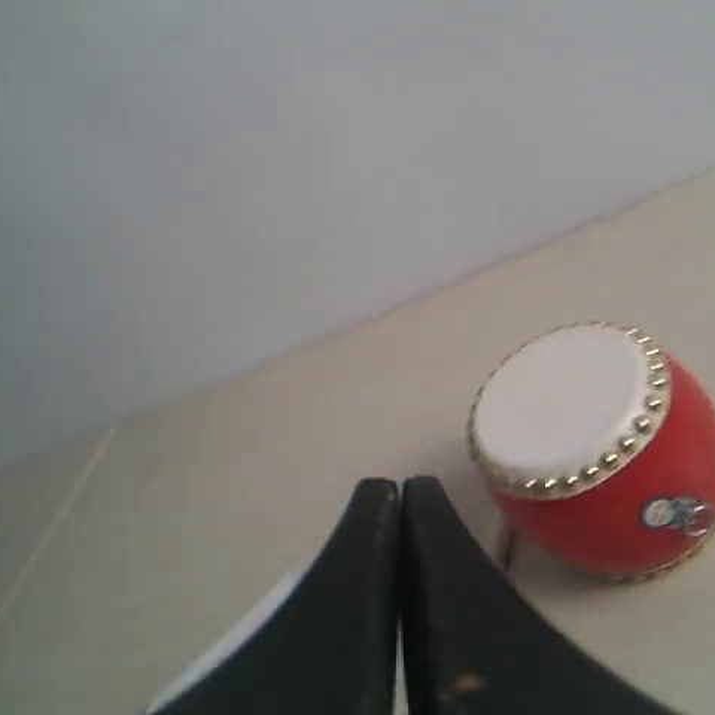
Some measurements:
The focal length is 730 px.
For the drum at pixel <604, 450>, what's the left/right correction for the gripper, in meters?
0.105 m right
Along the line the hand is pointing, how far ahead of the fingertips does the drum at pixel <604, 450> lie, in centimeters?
approx. 21.8 cm
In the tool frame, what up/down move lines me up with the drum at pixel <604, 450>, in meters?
0.110 m down
